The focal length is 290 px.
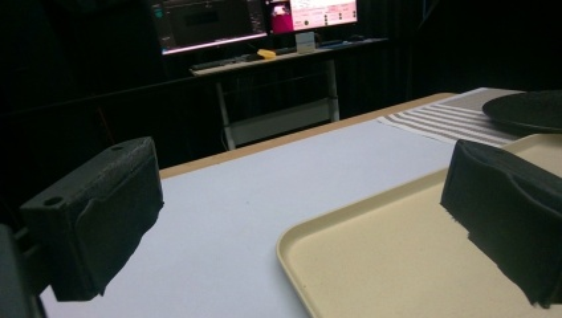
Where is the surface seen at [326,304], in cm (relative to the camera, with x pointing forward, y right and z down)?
(20.0, 3.2, 10.1)

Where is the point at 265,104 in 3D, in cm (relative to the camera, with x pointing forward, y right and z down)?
(188.2, -10.1, -36.1)

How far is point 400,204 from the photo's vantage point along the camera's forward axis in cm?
29.0

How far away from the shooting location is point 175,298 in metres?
0.228

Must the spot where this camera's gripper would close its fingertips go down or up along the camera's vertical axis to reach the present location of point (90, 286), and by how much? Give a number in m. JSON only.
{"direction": "down", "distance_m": 0.026}

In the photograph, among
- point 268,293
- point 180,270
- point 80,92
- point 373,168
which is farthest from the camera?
point 80,92

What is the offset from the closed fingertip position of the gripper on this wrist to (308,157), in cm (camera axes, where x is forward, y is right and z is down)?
(33.3, 3.2, -0.5)

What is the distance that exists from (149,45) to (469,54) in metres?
1.549

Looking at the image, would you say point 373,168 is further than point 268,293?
Yes

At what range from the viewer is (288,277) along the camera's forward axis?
21.3cm

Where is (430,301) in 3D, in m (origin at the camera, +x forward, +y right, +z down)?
(0.189, 0.098, 0.094)

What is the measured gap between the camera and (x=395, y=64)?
1931 mm

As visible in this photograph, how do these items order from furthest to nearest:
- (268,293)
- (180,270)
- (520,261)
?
(180,270) > (268,293) > (520,261)

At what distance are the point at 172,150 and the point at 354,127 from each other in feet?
5.084

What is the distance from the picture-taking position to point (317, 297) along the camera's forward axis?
207mm

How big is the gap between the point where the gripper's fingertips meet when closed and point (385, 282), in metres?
0.146

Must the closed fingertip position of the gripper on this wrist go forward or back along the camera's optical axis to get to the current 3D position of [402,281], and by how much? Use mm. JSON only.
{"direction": "forward", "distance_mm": 95}

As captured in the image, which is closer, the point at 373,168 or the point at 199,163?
the point at 373,168

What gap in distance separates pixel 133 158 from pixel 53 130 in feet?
5.956

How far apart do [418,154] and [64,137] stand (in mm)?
1740

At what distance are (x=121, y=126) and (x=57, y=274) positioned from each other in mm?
1901

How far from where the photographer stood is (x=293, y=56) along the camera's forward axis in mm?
1395

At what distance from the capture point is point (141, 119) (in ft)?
5.701

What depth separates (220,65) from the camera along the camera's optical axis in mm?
1486

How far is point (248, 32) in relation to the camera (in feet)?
5.448

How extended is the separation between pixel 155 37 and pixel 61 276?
1.755m

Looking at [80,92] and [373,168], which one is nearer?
[373,168]
